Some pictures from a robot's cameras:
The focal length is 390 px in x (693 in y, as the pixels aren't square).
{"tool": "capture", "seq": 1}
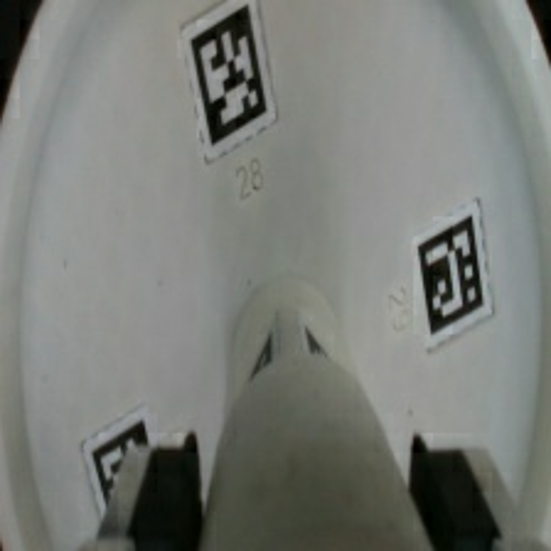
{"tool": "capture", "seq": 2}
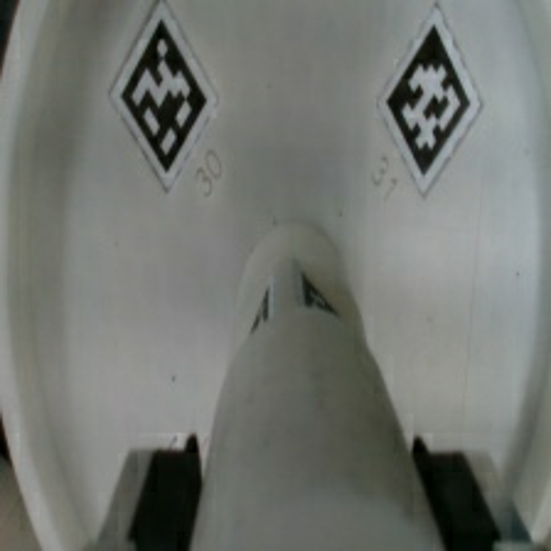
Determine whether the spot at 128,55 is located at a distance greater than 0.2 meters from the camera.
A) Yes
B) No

B

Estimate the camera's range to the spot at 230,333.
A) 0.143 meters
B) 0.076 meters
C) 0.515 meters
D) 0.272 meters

A

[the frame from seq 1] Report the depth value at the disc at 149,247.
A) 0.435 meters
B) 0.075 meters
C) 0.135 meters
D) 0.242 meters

C

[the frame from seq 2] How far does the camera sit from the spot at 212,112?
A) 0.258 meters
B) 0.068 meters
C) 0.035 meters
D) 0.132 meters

D

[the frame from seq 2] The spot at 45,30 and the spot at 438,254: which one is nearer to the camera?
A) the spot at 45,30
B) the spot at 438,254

A

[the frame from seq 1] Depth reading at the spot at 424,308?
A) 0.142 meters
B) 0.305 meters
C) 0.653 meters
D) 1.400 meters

A

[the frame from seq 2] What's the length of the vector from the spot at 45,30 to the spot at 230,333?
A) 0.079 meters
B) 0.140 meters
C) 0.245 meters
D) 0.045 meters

A

